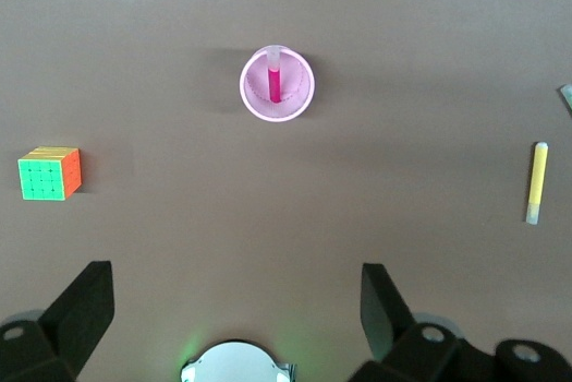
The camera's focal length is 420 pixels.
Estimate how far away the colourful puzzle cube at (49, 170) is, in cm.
59.4
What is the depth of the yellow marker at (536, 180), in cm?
66.5
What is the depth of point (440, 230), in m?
0.669
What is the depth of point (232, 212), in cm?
65.6
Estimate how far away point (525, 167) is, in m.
0.642
